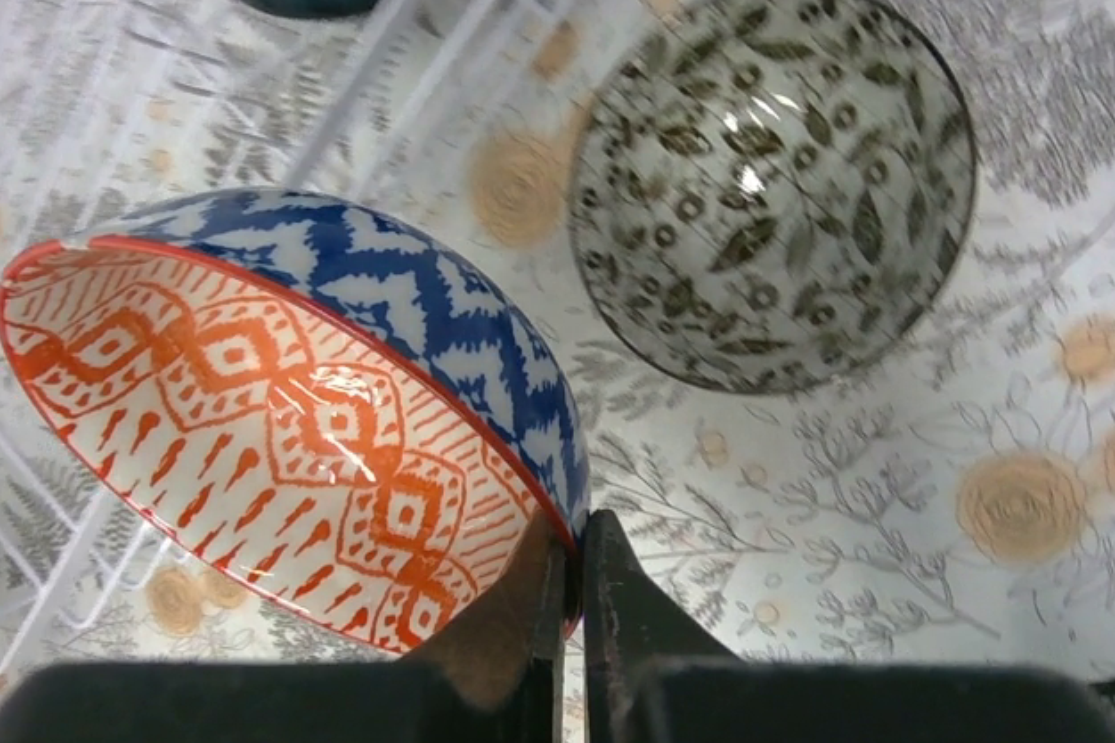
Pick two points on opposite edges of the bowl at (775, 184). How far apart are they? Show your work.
Actual size ≈ 11.5 cm
Opposite edges: (572, 195), (973, 195)
Size in pixels = 973 − 572 = 401 px
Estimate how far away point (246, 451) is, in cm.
17.6
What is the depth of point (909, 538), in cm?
27.5
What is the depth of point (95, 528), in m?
0.43
